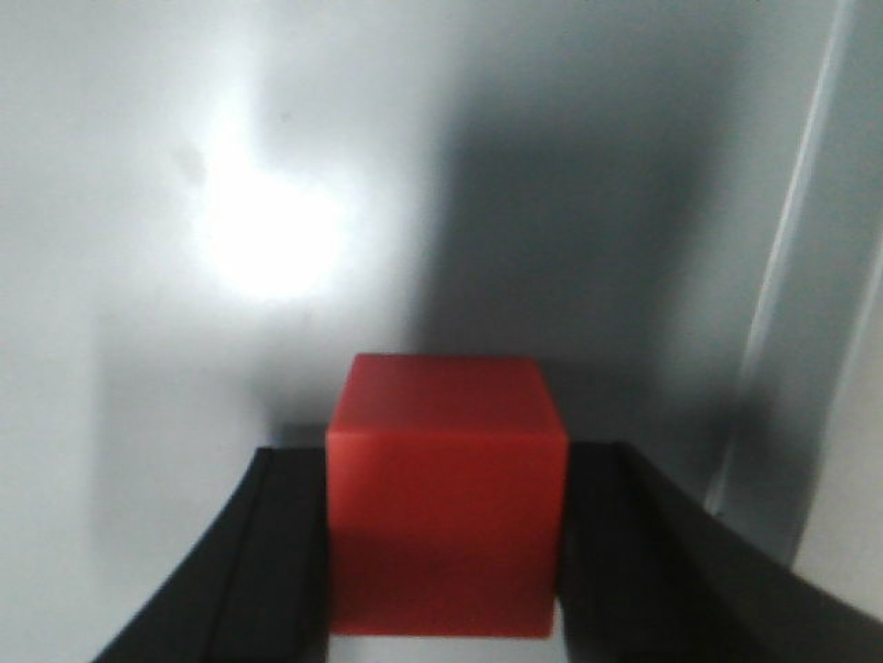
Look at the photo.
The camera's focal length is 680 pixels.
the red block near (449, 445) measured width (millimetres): 34
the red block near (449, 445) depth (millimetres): 99
